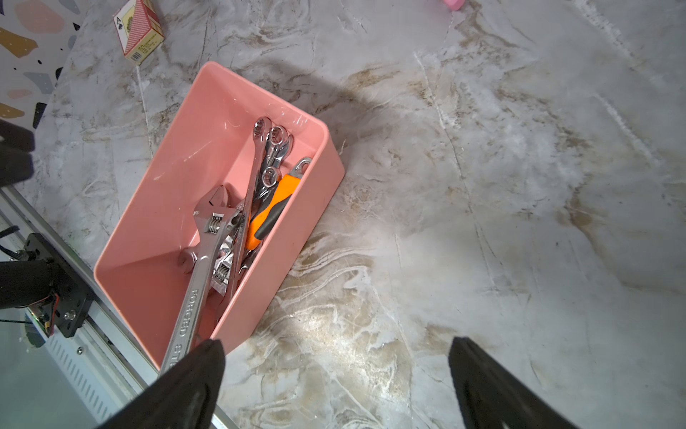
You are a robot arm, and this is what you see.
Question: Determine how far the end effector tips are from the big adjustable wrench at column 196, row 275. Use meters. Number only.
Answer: 0.200

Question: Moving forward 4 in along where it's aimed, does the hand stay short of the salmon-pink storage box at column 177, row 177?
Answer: Yes

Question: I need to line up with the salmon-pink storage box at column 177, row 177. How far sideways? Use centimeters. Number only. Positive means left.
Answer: 17.5

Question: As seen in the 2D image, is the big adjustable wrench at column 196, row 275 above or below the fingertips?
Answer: Above

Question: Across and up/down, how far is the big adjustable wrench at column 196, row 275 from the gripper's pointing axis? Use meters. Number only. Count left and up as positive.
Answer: (0.142, -0.069)

